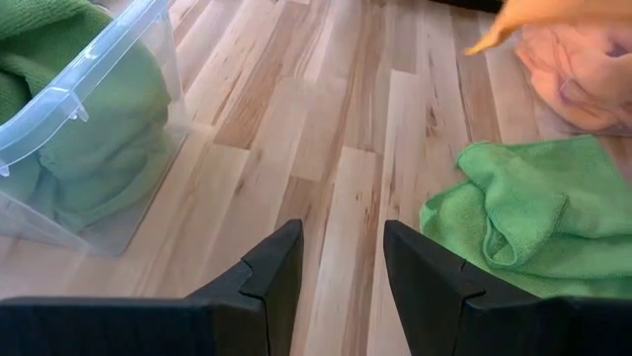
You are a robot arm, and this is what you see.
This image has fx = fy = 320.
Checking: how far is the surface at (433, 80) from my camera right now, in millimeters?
407 mm
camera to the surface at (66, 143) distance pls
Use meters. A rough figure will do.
0.17 m
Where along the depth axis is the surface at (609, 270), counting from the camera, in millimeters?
264 mm
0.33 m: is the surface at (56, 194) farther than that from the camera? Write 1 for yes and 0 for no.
0
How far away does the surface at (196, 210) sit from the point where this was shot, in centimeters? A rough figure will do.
28 cm
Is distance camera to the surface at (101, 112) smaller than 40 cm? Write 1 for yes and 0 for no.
1
